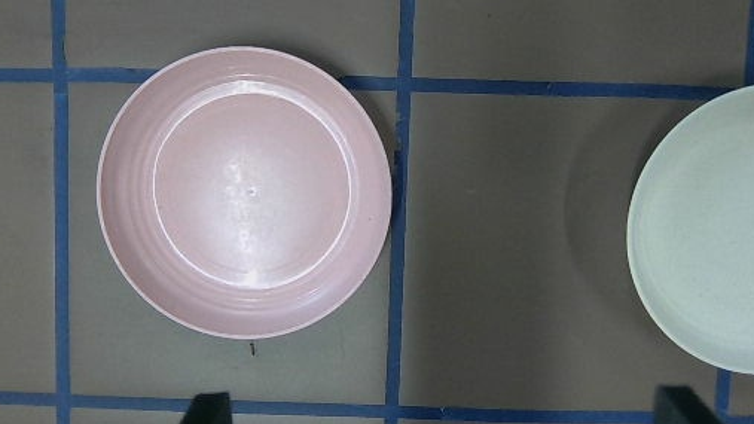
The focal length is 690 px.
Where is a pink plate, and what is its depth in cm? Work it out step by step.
Position in the image: (243, 177)
Edges: (97, 193), (390, 193)
Apparent span = 390 - 97 = 293 px
Physical span ≈ 20.5 cm
Depth = focal length · physical span / apparent span = 690 · 20.5 / 293 = 48.3 cm
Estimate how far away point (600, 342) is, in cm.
50.5
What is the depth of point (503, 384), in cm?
50.9
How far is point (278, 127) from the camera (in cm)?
49.1
